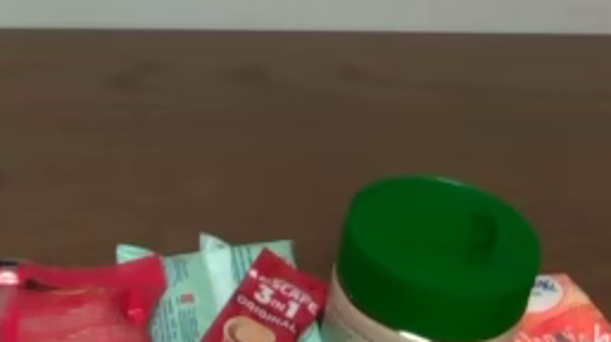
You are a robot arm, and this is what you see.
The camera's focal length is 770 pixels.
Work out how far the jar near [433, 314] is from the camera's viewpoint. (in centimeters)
About 26.0 cm.

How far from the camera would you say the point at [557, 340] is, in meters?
I'd estimate 0.334 m.

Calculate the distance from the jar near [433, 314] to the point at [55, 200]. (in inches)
I get 8.8 in.

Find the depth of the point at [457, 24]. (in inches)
The point at [457, 24] sits about 25.6 in away.

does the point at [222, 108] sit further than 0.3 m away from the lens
yep

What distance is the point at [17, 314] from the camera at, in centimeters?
28.5 cm, roughly.

